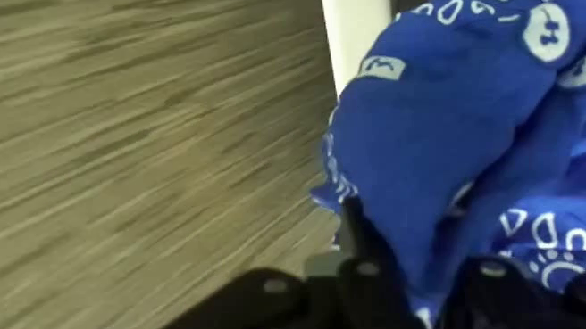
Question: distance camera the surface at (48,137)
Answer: 50.1 cm.

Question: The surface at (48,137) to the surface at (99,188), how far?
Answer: 6.7 cm.

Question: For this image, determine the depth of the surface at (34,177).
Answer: 49.5 cm.

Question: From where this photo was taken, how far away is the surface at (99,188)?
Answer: 54.7 cm.

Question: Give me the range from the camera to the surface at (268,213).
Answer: 76.3 cm.

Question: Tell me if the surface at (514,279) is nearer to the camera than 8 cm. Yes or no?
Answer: No.

